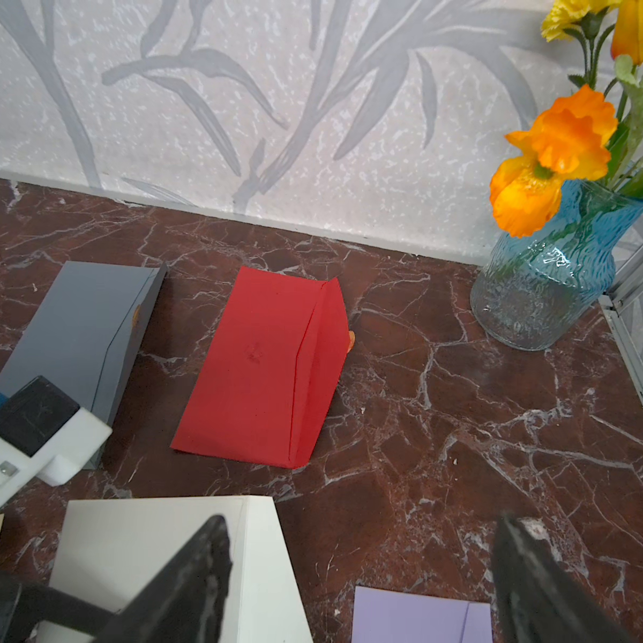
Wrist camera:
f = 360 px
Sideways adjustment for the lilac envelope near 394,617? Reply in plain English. With respect to the gripper tips, the lateral displacement of the lilac envelope near 394,617 is 0.026 metres to the right.
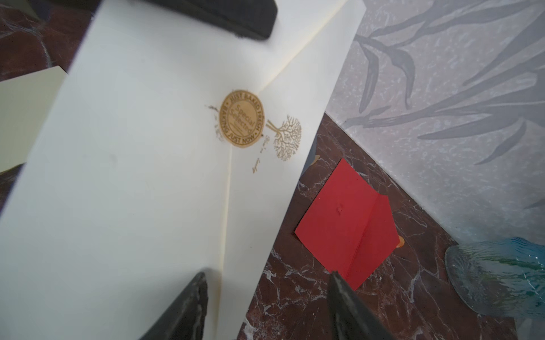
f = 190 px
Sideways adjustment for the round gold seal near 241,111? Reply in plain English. With respect to the gripper tips, the lateral displacement of the round gold seal near 241,111 is 0.013 metres to the left.
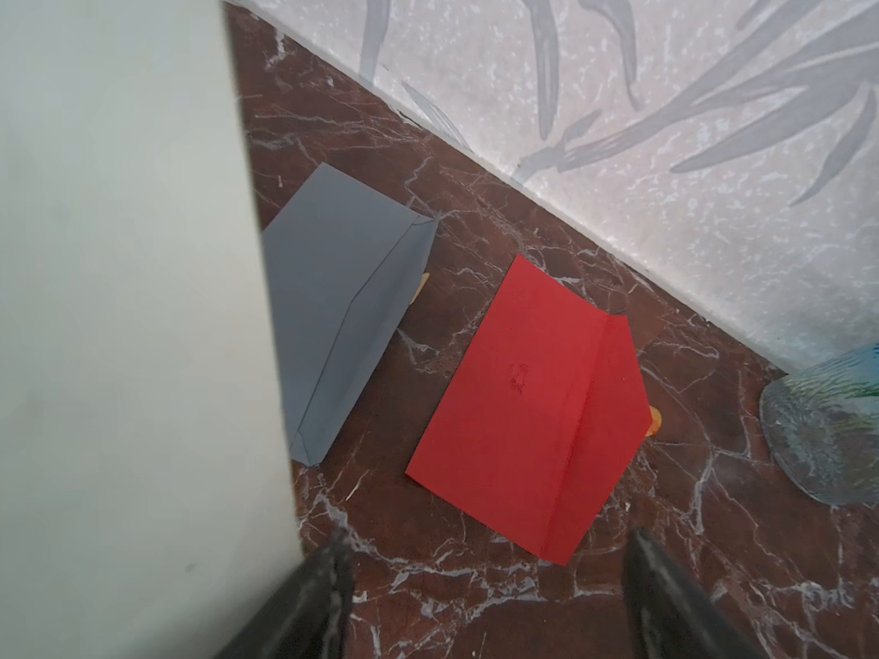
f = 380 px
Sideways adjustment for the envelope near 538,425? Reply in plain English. With respect to the gripper tips, the lateral displacement of the envelope near 538,425 is 0.040 metres to the right.
